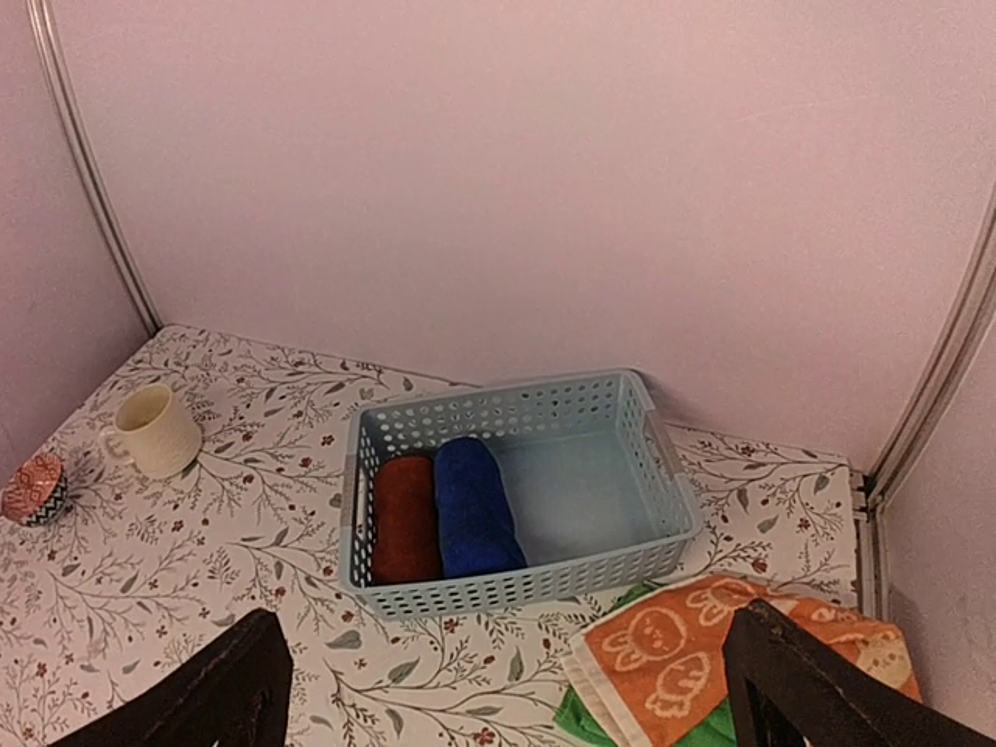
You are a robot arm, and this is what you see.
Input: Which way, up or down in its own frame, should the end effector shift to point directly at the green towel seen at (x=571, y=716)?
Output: Down.
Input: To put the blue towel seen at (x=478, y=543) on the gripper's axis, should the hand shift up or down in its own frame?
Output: Down.
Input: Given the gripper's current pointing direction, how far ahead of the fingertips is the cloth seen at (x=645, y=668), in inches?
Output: 6.2 in.
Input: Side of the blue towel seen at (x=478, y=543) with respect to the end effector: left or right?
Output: Left.
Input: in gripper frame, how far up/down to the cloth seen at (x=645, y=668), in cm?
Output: Down: 26.9 cm.
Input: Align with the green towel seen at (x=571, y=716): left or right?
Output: Right.
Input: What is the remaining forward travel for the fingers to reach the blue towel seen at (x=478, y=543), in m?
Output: 0.254 m.
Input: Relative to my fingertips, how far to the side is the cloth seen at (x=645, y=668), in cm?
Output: Right: 11.0 cm.
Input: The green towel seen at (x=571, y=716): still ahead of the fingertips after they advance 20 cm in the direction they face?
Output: No.
